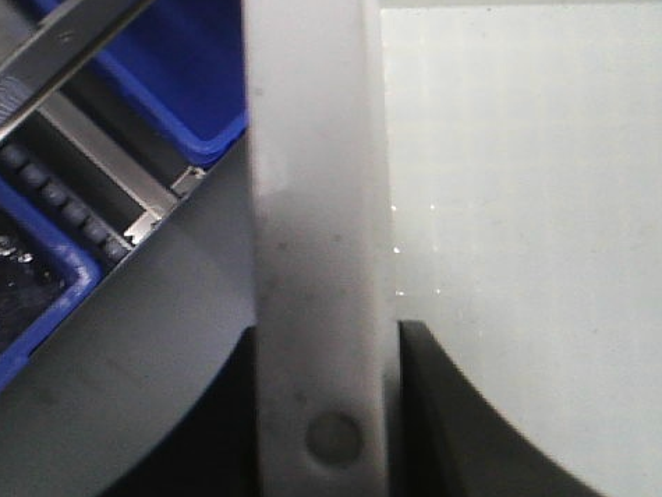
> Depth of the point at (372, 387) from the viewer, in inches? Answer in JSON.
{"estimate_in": 3.4}
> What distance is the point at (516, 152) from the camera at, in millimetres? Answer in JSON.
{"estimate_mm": 284}
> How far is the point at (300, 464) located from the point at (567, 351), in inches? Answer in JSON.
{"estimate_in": 8.9}
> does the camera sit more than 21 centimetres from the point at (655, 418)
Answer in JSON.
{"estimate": true}
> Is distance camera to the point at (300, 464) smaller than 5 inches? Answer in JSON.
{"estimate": true}
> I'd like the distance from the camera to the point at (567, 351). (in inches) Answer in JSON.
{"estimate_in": 11.3}
